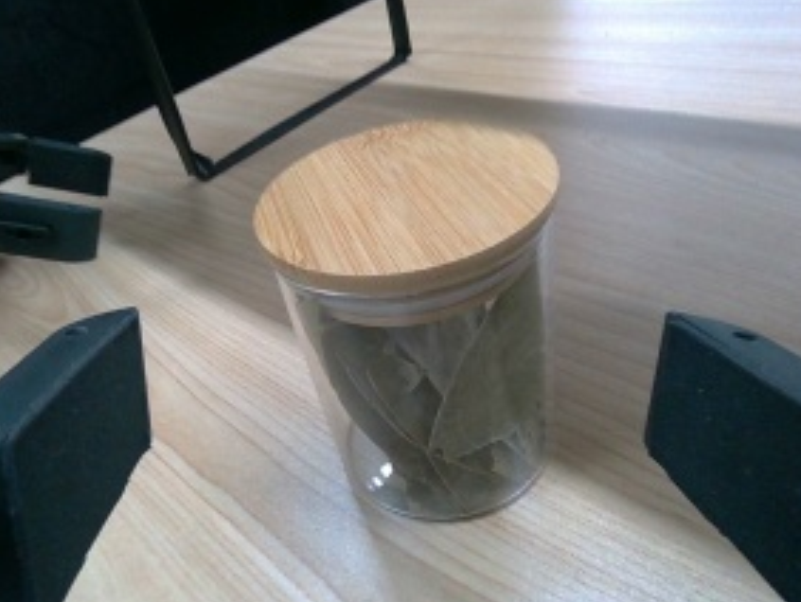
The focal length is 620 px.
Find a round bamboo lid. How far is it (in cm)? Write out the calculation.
Pixel: (407, 208)
Edges: (257, 208), (549, 208)
Apparent span = 549 - 257 = 292 px
Actual span ≈ 6.4 cm
Depth = focal length · actual span / apparent span = 620 · 6.4 / 292 = 13.6 cm
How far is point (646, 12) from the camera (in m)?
0.43
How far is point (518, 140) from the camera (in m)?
0.14
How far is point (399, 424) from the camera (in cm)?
14.3
